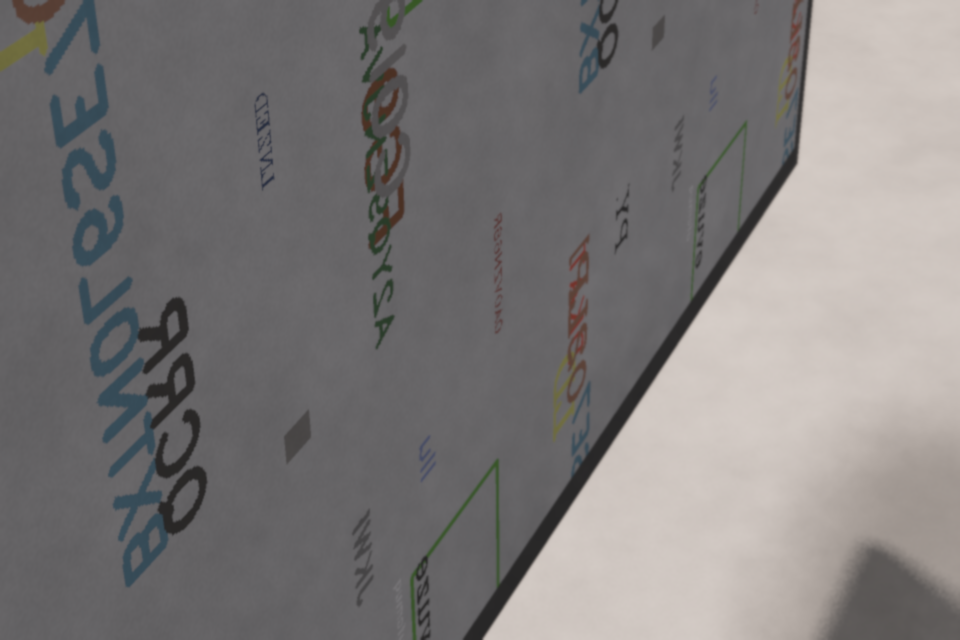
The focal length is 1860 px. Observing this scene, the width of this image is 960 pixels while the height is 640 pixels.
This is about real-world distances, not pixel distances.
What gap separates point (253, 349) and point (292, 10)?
5.6cm

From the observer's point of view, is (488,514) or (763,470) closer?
(488,514)

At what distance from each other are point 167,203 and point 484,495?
6.81 inches

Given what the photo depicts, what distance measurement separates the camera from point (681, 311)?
55.1 cm

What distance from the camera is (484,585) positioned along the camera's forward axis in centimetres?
44.5

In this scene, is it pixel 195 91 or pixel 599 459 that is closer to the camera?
pixel 195 91

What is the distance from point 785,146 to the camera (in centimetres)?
62.4

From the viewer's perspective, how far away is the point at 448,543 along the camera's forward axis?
1.364ft

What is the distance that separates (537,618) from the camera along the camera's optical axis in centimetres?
65.1

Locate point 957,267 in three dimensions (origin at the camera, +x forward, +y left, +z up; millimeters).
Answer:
(837, -215, 24)

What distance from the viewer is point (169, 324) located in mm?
283

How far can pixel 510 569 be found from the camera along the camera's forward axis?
18.18 inches

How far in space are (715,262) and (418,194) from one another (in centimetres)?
23.4

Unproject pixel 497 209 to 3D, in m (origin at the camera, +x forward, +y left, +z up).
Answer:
(0.396, -0.004, 0.024)

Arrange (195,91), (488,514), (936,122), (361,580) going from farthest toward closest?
1. (936,122)
2. (488,514)
3. (361,580)
4. (195,91)

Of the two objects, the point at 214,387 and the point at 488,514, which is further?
the point at 488,514

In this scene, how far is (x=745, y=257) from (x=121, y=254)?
0.606 meters

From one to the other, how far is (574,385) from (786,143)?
187 mm

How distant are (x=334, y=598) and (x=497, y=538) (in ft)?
0.288

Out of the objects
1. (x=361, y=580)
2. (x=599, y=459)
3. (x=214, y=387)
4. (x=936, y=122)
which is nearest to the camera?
(x=214, y=387)

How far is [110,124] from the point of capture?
0.840ft

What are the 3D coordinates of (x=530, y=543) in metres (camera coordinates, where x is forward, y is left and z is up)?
(0.472, -0.013, -0.057)

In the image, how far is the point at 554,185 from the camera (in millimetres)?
425
